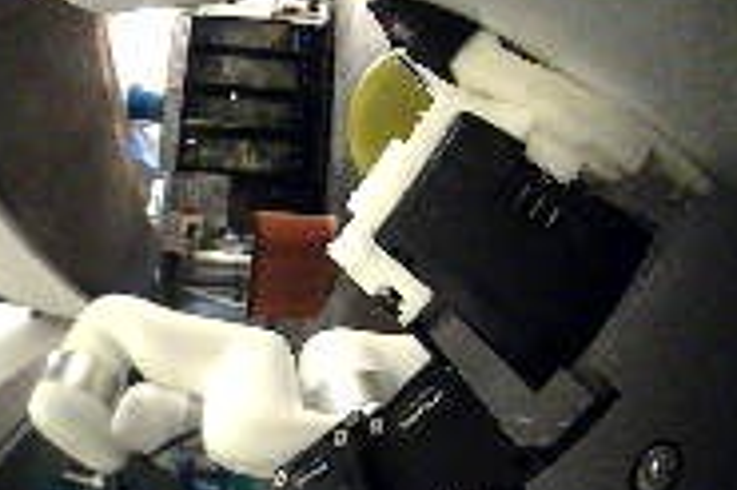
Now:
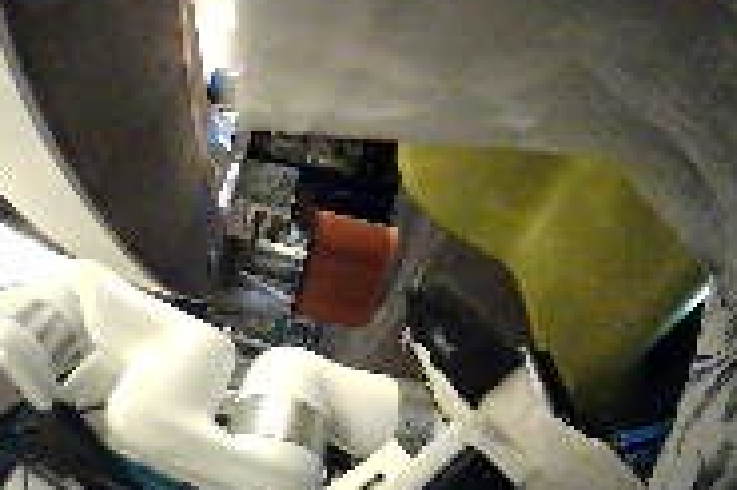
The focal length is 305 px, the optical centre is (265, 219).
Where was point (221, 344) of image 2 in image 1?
[281, 341]
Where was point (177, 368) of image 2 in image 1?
[262, 371]
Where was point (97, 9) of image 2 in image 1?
[15, 35]
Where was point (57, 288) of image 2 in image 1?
[83, 334]
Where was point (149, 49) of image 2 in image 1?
[66, 76]
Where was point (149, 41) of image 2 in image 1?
[65, 68]
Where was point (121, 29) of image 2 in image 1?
[39, 54]
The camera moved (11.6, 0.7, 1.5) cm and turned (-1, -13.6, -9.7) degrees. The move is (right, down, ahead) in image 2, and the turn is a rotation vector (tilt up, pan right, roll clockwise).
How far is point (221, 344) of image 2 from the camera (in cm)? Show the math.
Same point in image 1: (281, 341)
Lens distortion: small
With the camera's turn undone = (281, 341) rotated by (1, 13.6, 9.7) degrees = (334, 346)
Parallax in x = 334 - 221 = 113 px
Pixels from centre = 334 - 265 = 69 px
Depth = (focal length · move right - pixels from centre · move ahead) / parallax = (305 · 11.6 - 69 · 1.5) / 113 = (3538 - 103.5) / 113 = 3434.5 / 113 = 30.4 cm
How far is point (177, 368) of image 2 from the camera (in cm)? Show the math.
Same point in image 1: (262, 371)
Lens distortion: too large to triangulate
Depth by eye ≈ 25.3 cm
